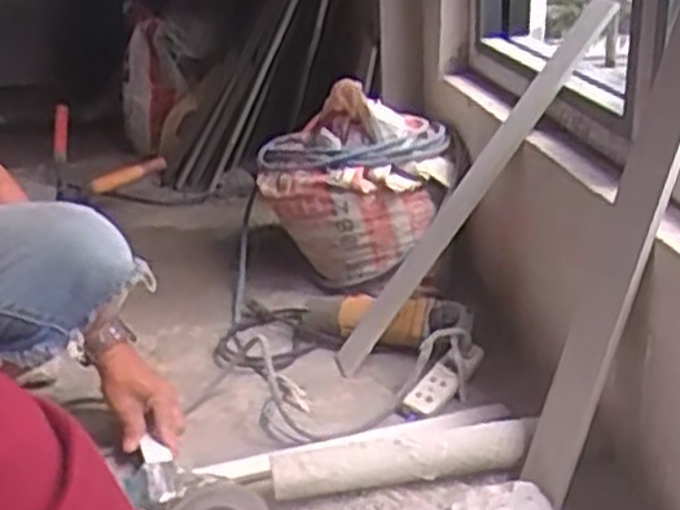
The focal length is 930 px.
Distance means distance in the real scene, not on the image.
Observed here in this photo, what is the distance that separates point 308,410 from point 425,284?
26.8 cm

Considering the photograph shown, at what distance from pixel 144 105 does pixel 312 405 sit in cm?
97.9

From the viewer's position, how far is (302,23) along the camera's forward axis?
62.50 inches

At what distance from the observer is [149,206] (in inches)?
71.73

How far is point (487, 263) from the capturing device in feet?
4.05

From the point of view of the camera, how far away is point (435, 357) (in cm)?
119.2

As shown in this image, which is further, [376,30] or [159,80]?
[159,80]

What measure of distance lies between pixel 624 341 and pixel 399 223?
0.44 m

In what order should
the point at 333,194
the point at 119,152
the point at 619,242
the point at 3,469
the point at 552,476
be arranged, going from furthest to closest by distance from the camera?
the point at 119,152 → the point at 333,194 → the point at 552,476 → the point at 619,242 → the point at 3,469

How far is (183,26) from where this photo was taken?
1.87 meters

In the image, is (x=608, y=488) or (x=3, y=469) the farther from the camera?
(x=608, y=488)

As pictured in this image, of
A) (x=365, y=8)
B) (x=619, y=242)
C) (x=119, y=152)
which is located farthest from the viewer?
(x=119, y=152)

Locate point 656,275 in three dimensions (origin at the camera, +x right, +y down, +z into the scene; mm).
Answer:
(296, 19, 863)

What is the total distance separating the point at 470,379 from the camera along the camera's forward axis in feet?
3.94

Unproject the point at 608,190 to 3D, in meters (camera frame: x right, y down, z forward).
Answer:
(0.270, -0.065, 0.928)

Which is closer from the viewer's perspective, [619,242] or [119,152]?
[619,242]

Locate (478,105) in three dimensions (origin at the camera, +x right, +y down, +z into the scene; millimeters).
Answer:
(190, -205, 1271)

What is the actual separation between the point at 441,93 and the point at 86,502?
45.49 inches

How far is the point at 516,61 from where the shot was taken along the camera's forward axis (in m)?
1.23

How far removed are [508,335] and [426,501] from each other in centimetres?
29.3

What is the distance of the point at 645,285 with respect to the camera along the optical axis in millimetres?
895

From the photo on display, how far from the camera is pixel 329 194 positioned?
131.1 cm

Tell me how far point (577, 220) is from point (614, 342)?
138 mm
